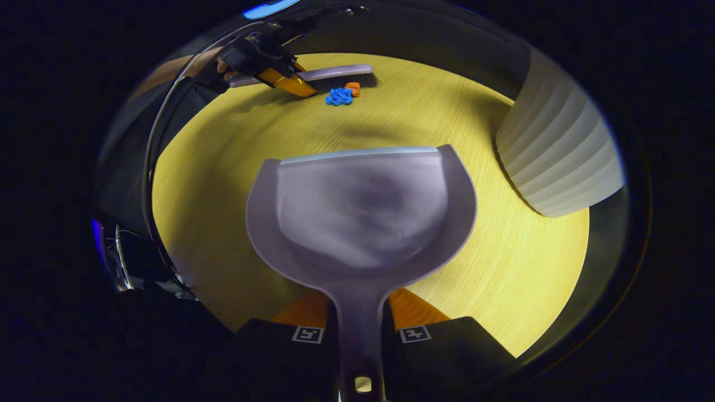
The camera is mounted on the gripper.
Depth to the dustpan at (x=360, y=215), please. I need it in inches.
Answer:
6.5
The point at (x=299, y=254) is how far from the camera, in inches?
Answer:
6.0
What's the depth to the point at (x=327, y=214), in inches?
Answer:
6.6
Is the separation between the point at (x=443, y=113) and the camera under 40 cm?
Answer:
yep
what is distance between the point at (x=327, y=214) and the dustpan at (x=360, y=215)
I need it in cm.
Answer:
3.2
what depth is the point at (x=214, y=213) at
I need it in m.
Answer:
0.209
